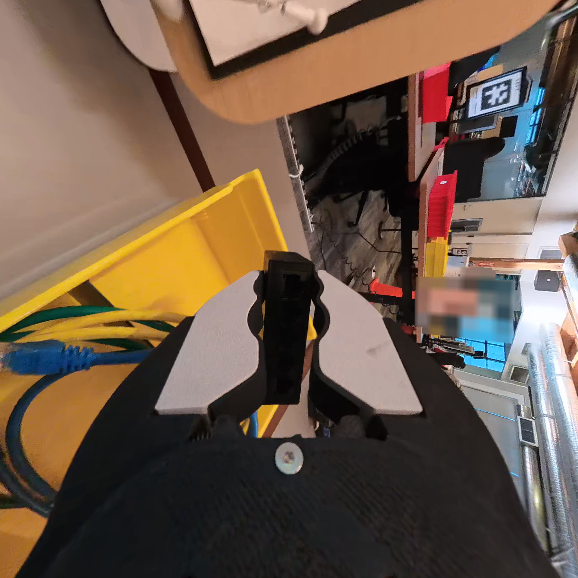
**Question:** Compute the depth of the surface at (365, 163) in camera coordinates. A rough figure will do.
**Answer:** 1.62 m

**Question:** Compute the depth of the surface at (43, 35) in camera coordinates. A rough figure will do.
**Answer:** 0.16 m

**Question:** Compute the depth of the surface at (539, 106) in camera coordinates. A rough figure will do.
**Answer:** 4.73 m

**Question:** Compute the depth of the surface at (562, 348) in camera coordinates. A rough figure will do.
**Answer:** 4.81 m

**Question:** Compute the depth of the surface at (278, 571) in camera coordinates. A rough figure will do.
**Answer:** 0.04 m

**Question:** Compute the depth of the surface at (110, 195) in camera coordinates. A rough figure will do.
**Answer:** 0.20 m

